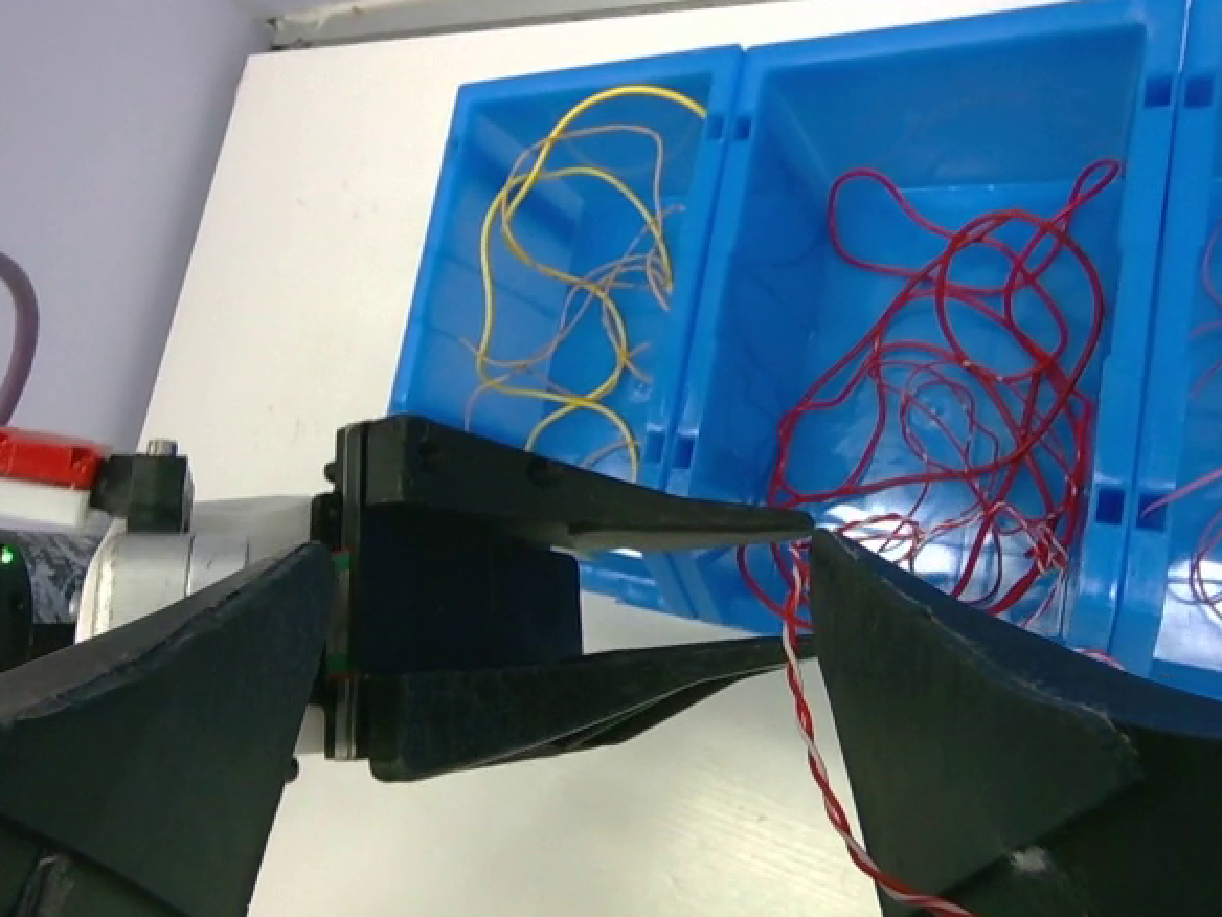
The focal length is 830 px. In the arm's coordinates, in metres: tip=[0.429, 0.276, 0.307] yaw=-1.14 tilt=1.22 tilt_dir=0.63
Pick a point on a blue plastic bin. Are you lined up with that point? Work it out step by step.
Blue plastic bin: pixel (984, 114)
Going straight down, the gripper lands at: (880, 641)
Offset right in the picture ≈ 0.079 m
Offset up in the picture ≈ 0.198 m
Picture right, in the arm's axes = (cos(yaw), sin(yaw)) = (cos(-1.14), sin(-1.14)) = (0.418, -0.909)
Picture up, in the arm's axes = (-sin(yaw), cos(yaw)) = (0.909, 0.418)
Move = offset right × picture right + offset up × picture up = 0.079 × (0.418, -0.909) + 0.198 × (0.909, 0.418) = (0.213, 0.011) m
Goal = tip + move = (0.429, 0.276) + (0.213, 0.011) = (0.642, 0.287) m
Length of the move = √(0.213² + 0.011²) = 0.213 m
Lined up (within 0.02 m)? 0.213 ≥ 0.02, so no
